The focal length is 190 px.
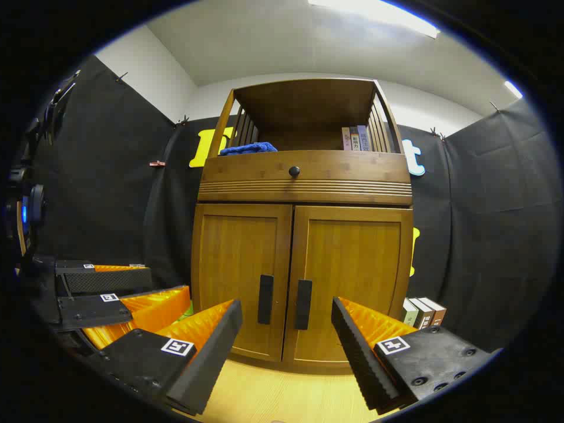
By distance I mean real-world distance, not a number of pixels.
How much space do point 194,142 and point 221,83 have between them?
153.6 cm

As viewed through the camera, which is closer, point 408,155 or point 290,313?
point 290,313

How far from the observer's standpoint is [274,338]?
390mm

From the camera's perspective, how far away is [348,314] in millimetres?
108

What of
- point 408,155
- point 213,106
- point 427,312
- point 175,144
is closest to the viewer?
point 427,312

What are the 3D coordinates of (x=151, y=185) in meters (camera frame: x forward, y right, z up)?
(0.969, -0.815, 0.191)

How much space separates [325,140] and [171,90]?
1.899 meters

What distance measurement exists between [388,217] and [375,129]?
511 mm

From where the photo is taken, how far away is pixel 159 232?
94.6 cm

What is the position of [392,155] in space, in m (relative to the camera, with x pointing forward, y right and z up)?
(0.402, 0.279, 0.162)

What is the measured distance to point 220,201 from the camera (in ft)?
1.586

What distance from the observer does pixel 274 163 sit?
47.2 cm

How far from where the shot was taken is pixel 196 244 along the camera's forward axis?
0.469 m

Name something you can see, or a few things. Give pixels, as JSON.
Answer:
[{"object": "wooden floor", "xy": [272, 393]}]

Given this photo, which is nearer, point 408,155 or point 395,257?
point 395,257

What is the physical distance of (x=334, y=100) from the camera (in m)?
0.663

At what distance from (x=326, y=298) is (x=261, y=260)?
18.3 cm

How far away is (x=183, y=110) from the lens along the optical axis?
167.0cm
